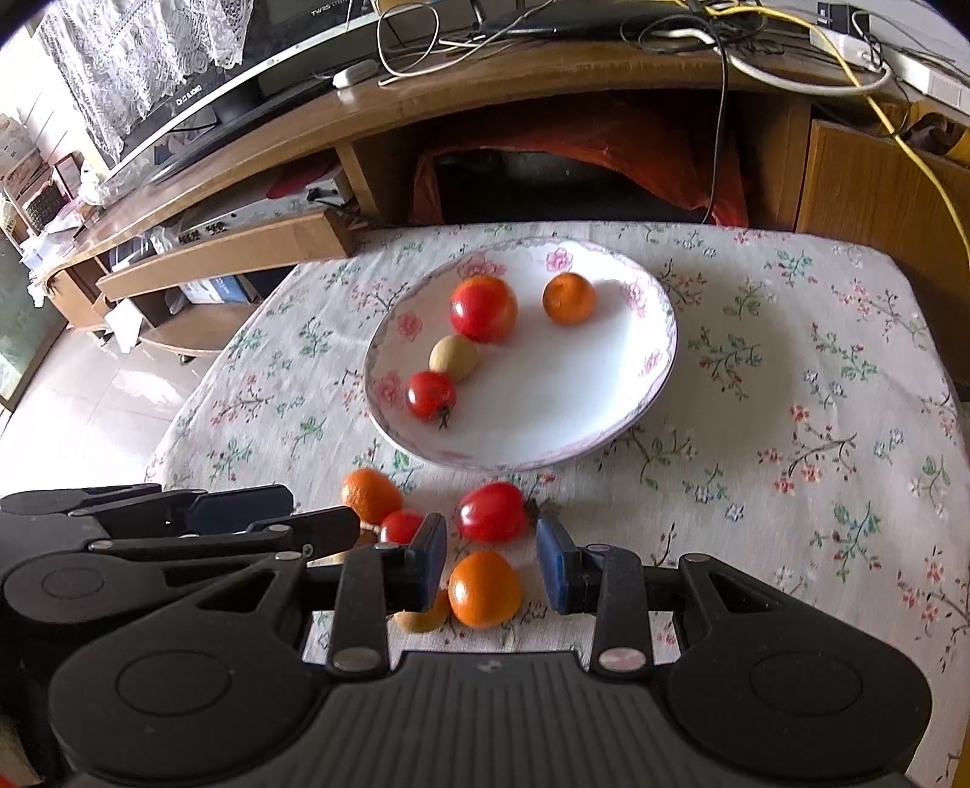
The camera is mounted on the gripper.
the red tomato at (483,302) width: 41 mm
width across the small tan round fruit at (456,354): 27 mm
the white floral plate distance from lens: 257 mm
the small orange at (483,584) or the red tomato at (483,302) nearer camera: the small orange
